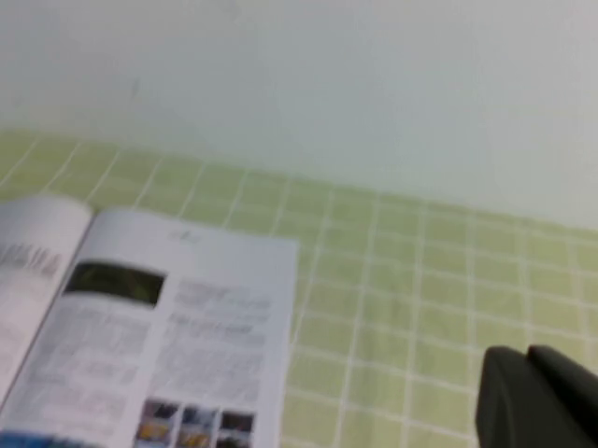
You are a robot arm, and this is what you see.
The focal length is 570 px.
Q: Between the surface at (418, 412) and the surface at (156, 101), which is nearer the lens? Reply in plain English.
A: I'd say the surface at (418, 412).
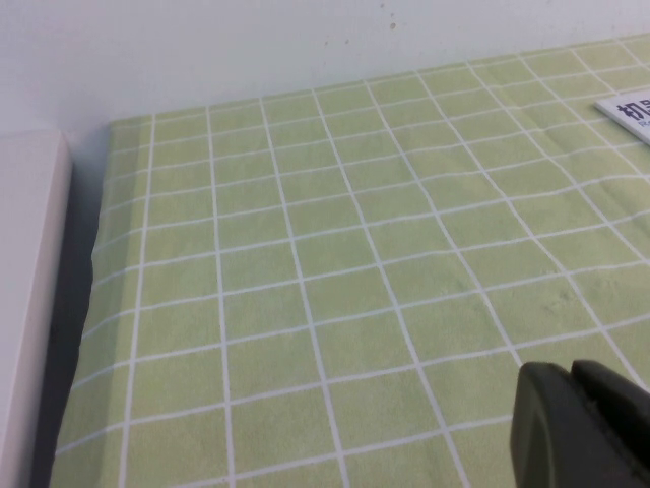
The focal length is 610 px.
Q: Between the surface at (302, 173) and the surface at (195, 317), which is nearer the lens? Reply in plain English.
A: I'd say the surface at (195, 317).
